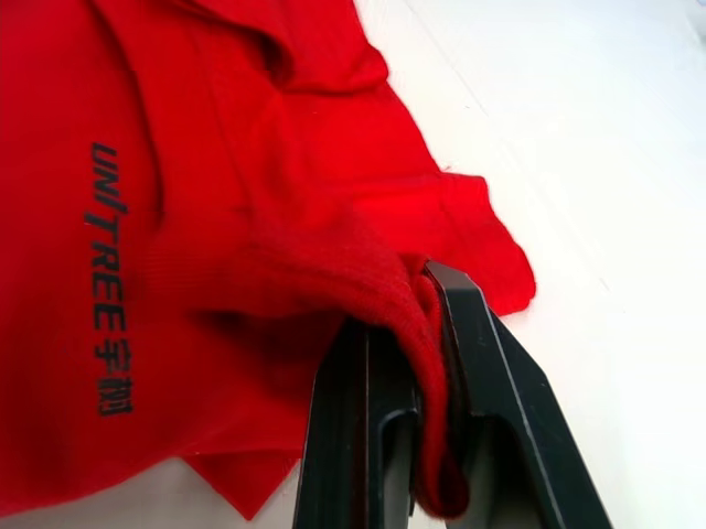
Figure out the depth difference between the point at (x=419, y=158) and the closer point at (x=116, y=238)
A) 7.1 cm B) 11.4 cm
A
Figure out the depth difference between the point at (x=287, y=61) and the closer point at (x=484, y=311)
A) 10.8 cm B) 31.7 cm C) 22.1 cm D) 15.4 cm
A
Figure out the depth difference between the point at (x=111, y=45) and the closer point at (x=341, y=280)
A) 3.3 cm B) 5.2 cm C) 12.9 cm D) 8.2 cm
D
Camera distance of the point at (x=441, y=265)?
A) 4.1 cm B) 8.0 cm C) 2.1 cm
B
